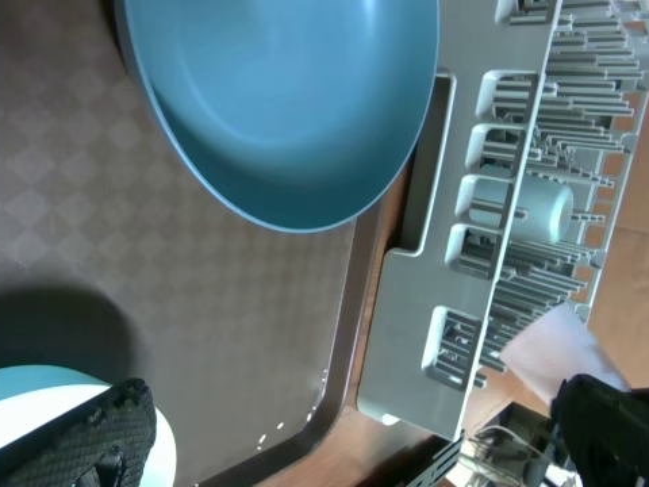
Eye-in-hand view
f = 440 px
the spot at pixel [27, 288] range from camera (cm) = 19.3
closer: the spot at pixel [422, 443] or the spot at pixel [269, 107] = spot at pixel [269, 107]
foreground pick, the spot at pixel [486, 33] vs the spot at pixel [521, 222] = spot at pixel [486, 33]
